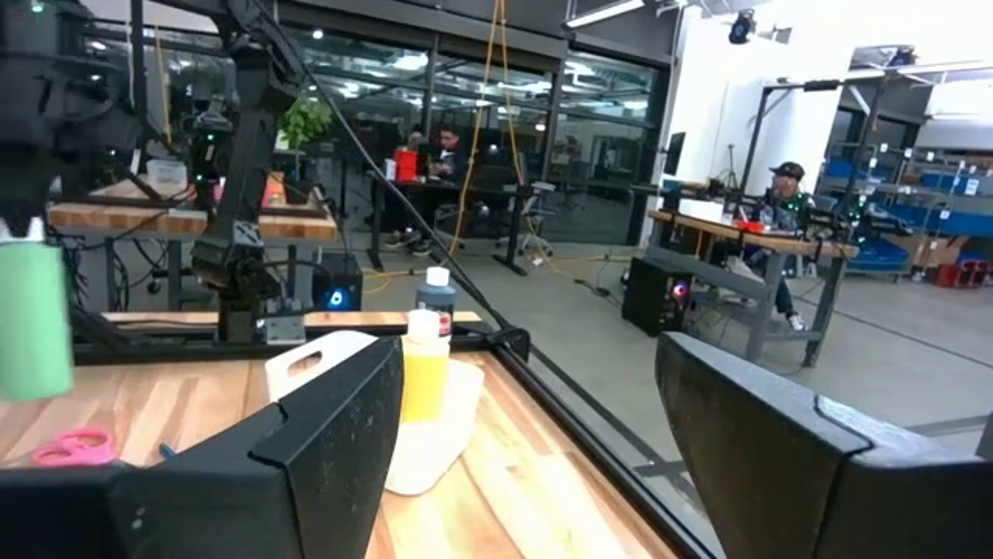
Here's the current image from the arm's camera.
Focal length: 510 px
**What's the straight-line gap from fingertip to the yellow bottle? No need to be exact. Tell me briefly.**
34 centimeters.

